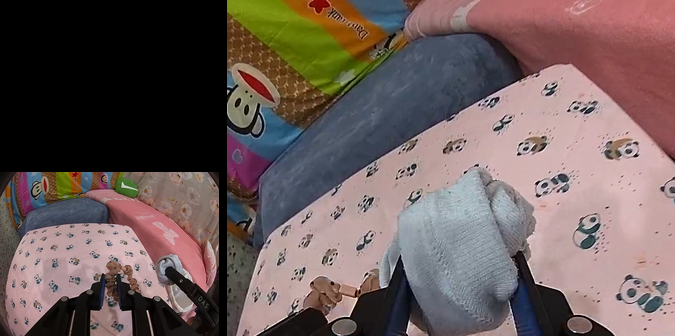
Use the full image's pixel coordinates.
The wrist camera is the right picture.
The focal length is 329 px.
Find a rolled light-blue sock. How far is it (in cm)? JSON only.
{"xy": [459, 248], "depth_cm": 9.7}
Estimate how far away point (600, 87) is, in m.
0.484
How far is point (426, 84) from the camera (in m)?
0.695
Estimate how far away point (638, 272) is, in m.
0.200
